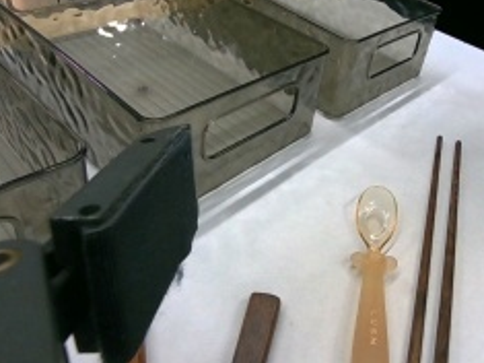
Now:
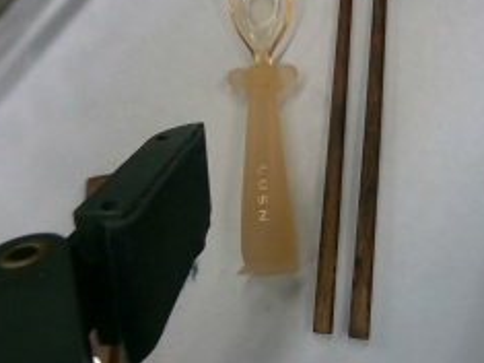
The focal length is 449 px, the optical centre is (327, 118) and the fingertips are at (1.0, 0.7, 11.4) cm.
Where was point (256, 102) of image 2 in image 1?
[370, 273]
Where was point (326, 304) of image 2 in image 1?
out of view
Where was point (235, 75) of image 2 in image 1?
[356, 255]
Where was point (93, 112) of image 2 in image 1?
[258, 257]
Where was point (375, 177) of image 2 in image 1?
[446, 347]
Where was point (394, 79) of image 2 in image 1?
[460, 287]
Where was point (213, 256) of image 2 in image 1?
out of view
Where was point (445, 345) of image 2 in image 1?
out of view
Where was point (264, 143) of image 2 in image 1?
[375, 297]
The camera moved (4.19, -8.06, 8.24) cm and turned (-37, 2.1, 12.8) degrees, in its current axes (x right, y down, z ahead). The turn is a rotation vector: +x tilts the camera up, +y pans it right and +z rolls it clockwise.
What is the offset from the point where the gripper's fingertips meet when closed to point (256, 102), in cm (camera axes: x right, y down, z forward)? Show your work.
Match in image 1: (370, 273)
Lens distortion: small
Corrected for the turn = (370, 273) rotated by (37, -2.1, -12.8) degrees = (353, -37)
Disparity in y = -37 − 102 = -139 px
Pixels from centre = -37 − 118 = -155 px
Depth = (focal length × move down − pixels from centre × move ahead) / disparity = (449 × (-8.06) − (-155) × 8.24) / (-139) = (-3618.94 − (-1277.2)) / (-139) = -2341.74 / (-139) = 16.8 cm
Right of the camera = (x − centre x) × depth / focal length = (256 − 327) × 16.8 / 449 = -2.7 cm
Down from the camera = (y − centre y) × depth / focal length = (102 − 118) × 16.8 / 449 = -0.6 cm
From the fingertips = (right, down, depth) − fingertips = (-2.7, -0.6, 16.8) − (1.0, 0.7, 11.4) = (-3.7, -1.3, 5.4) cm
Between the fingers? no
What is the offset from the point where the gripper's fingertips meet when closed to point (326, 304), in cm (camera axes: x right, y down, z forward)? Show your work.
Match in image 1: out of view, so can't triangulate
Estimated depth ≈ 15.7 cm
Right of the camera = (x − centre x) × depth / focal length = (326 − 327) × 15.7 / 449 = 0.0 cm
Down from the camera = (y − centre y) × depth / focal length = (304 − 118) × 15.7 / 449 = 6.5 cm
From the fingertips = (right, down, depth) − fingertips = (0.0, 6.5, 15.7) − (1.0, 0.7, 11.4) = (-1.0, 5.8, 4.3) cm
Between the fingers? no
